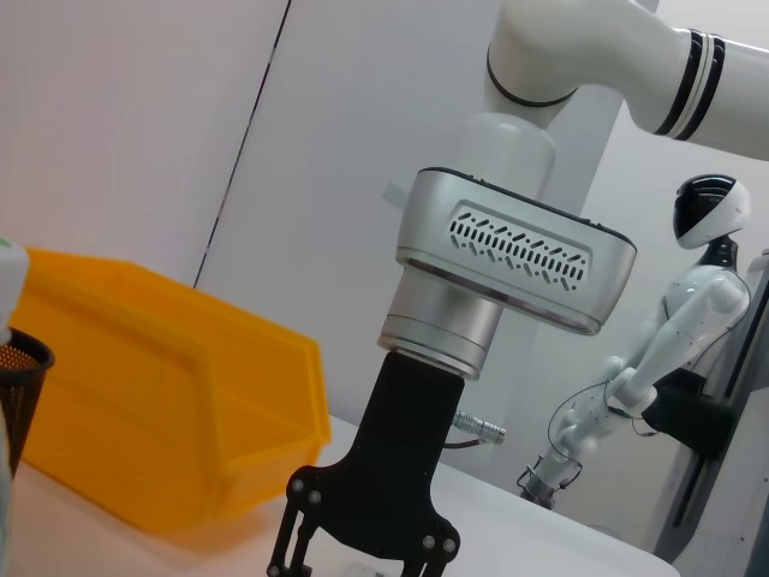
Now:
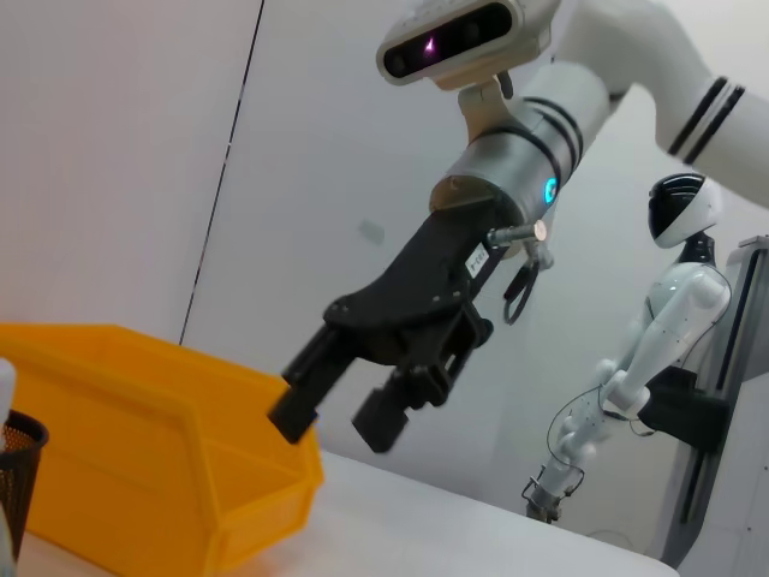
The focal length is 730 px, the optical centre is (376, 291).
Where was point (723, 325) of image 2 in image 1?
[738, 332]
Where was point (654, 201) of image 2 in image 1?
[681, 200]
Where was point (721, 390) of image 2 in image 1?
[729, 397]
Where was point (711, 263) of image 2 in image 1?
[733, 268]
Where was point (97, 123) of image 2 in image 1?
[129, 52]
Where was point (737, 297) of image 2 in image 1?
[755, 306]
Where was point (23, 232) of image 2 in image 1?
[43, 156]
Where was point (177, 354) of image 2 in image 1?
[192, 297]
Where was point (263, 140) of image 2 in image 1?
[295, 92]
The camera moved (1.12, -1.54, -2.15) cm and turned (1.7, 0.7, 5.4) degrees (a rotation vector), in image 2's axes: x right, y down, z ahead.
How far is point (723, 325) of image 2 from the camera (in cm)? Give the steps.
Match in image 1: (738, 332)
Lens distortion: small
Corrected for the turn = (738, 332) rotated by (-1.7, -0.7, -5.4) degrees = (731, 320)
Shift in x = 731 - 723 = 8 px, too small to triangulate
Estimated depth ~ 192.9 cm
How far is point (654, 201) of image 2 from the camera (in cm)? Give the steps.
Match in image 1: (681, 200)
Lens distortion: small
Corrected for the turn = (681, 200) rotated by (-1.7, -0.7, -5.4) degrees = (661, 195)
Shift in x = 661 - 654 = 7 px, too small to triangulate
Estimated depth ~ 205.9 cm
